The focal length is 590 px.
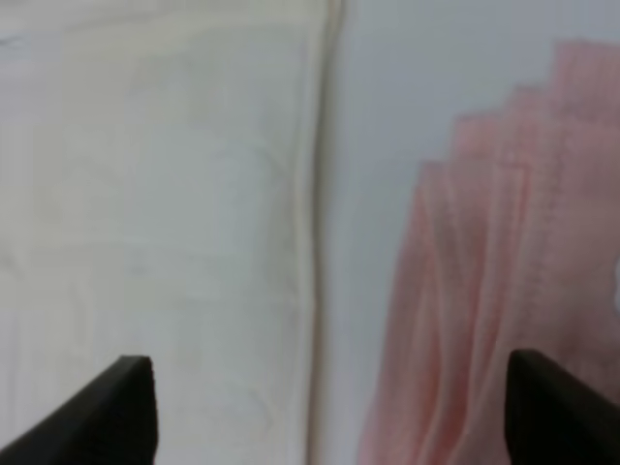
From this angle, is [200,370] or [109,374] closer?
[109,374]

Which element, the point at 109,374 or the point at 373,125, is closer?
the point at 109,374

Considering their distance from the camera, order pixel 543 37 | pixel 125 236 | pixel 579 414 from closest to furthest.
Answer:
1. pixel 579 414
2. pixel 543 37
3. pixel 125 236

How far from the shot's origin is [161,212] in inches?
9.74

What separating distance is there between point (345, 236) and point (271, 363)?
5.2 cm

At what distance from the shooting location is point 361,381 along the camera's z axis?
19.5 cm

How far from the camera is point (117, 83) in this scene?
10.39 inches

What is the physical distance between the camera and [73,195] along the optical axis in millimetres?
268

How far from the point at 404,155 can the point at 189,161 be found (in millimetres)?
93

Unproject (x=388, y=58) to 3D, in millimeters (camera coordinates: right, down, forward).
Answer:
(27, -62, 210)

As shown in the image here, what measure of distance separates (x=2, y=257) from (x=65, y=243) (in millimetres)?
39

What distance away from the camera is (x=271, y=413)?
0.682 ft

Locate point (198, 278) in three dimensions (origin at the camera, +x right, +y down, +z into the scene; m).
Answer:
(-0.045, 0.017, 0.231)

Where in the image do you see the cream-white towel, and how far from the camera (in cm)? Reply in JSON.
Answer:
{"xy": [166, 214], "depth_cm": 24.6}

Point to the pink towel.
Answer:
(504, 252)

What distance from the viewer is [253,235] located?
22.5 cm

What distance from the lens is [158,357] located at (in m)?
0.233

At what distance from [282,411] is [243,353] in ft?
0.083

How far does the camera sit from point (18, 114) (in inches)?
11.31
